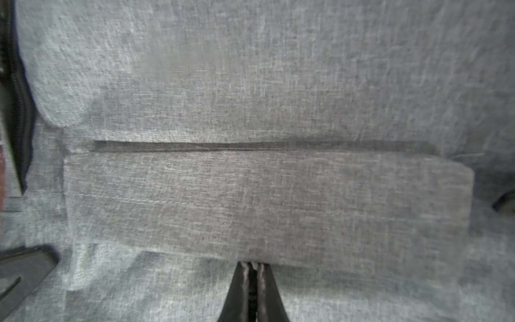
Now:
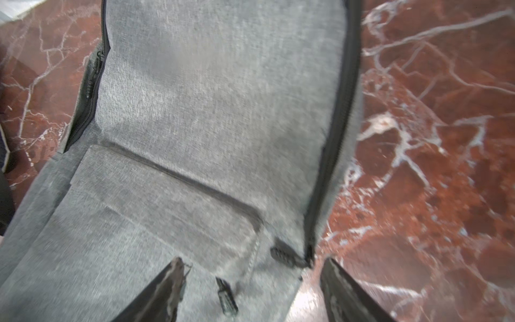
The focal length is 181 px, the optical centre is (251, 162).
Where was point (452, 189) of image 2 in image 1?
out of view
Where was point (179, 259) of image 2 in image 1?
moved
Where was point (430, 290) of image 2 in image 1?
out of view
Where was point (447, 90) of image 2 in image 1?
out of view
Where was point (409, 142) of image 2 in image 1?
out of view
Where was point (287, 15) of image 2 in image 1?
out of view
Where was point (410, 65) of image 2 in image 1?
out of view
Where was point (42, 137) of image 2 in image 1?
out of view
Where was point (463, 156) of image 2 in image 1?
out of view
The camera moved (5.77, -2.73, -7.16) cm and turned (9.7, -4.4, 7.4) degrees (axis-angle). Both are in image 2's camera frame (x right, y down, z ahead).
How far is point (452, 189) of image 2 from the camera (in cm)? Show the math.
Same point in image 1: out of view, so can't triangulate
Estimated depth: about 16.9 cm
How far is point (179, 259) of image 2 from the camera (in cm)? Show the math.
Same point in image 1: it moved, so can't triangulate
Estimated depth: about 9.0 cm
